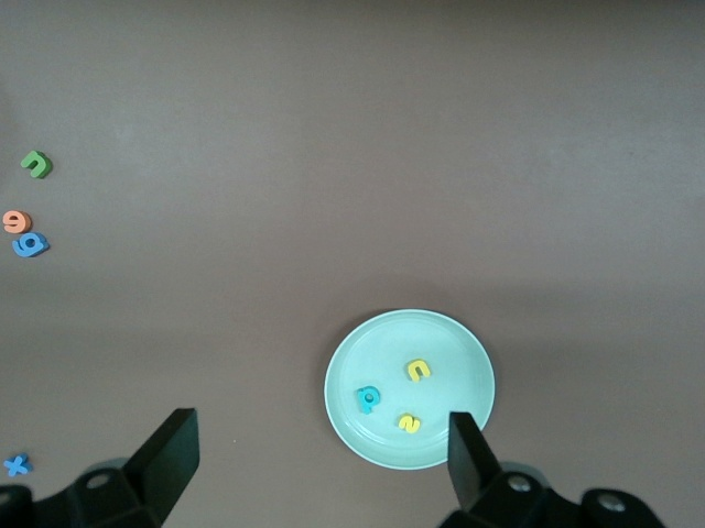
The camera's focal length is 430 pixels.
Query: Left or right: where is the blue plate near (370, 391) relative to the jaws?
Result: right
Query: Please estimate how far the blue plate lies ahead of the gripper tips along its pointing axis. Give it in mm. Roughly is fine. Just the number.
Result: 331
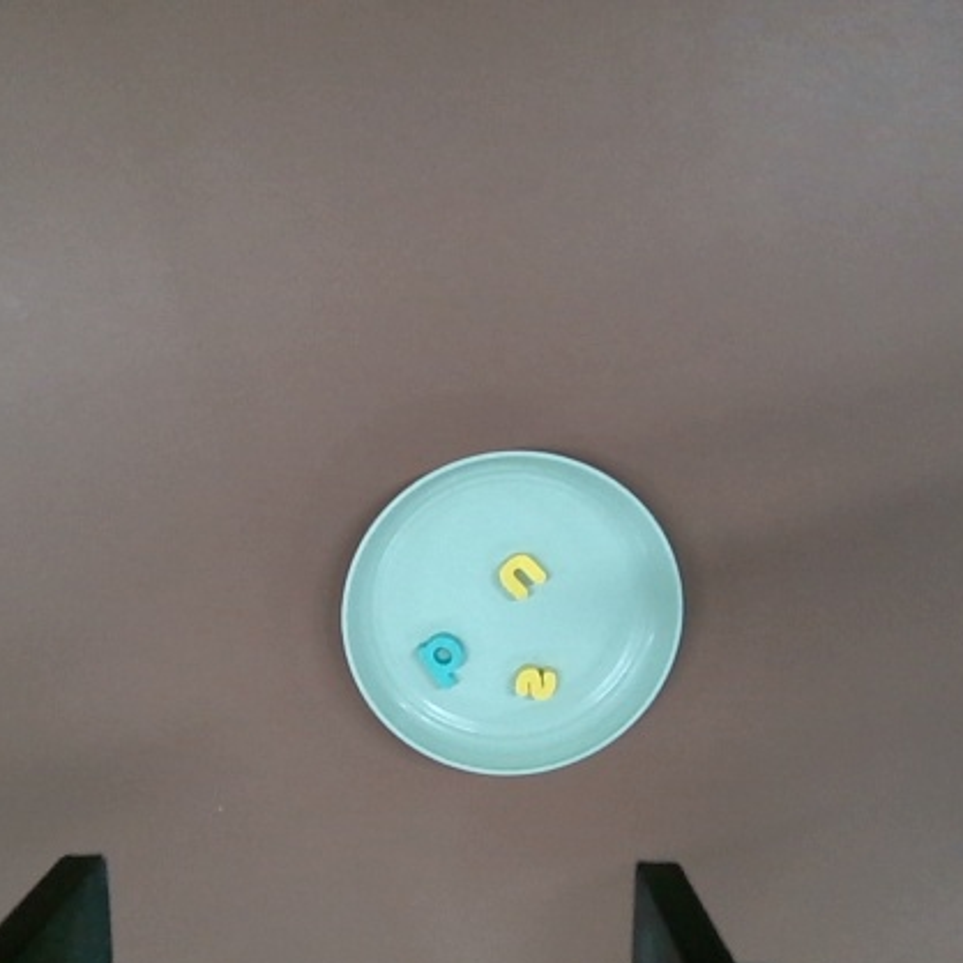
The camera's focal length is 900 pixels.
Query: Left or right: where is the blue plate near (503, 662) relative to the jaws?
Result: right
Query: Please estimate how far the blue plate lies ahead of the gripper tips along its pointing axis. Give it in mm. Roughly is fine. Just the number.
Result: 378
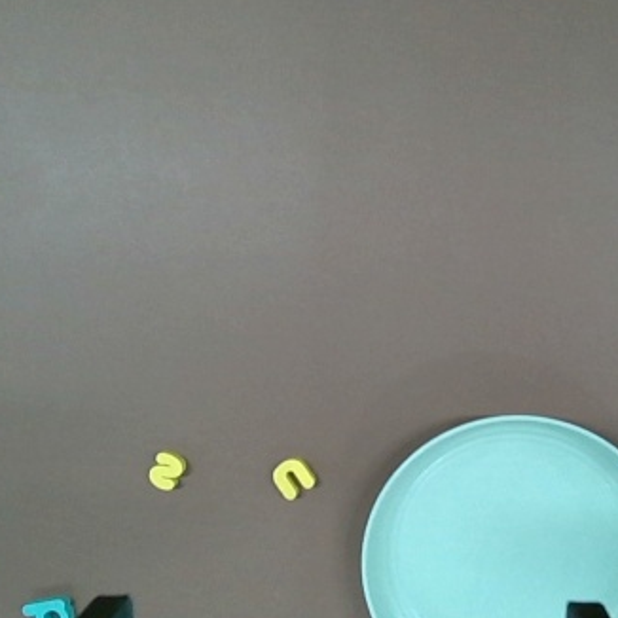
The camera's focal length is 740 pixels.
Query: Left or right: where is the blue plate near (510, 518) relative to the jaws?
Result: right
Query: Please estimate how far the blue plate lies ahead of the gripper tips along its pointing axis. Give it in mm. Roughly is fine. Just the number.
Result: 308
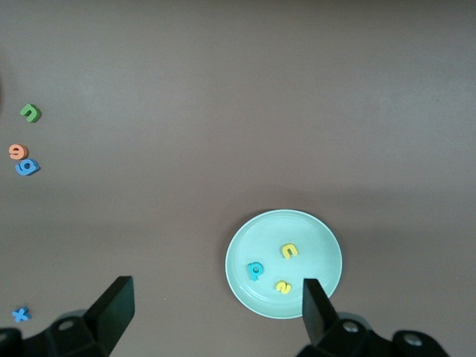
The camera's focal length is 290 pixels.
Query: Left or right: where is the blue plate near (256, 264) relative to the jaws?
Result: right
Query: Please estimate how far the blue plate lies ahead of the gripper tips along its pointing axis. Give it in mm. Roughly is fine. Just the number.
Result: 327
